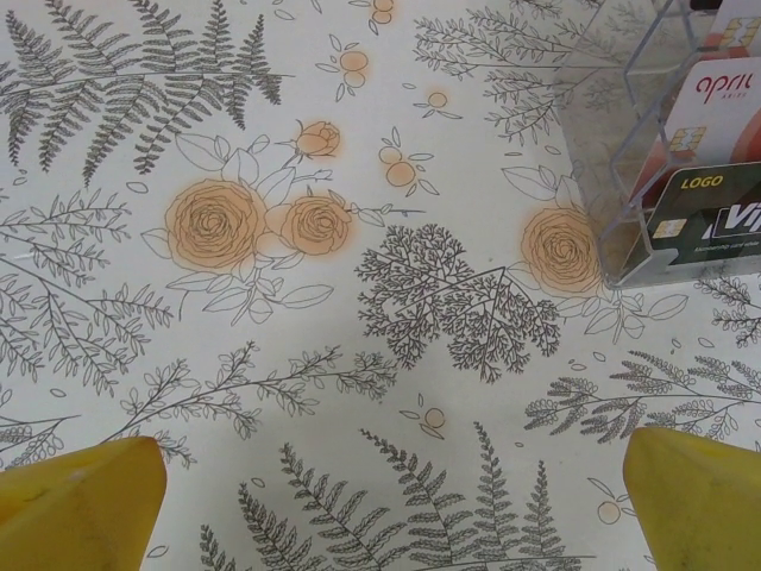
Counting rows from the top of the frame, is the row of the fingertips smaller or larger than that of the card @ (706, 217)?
larger
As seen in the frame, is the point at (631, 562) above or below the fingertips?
below
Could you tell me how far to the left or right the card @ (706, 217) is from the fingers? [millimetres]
119 millimetres to the right
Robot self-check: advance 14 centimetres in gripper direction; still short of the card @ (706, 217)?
no
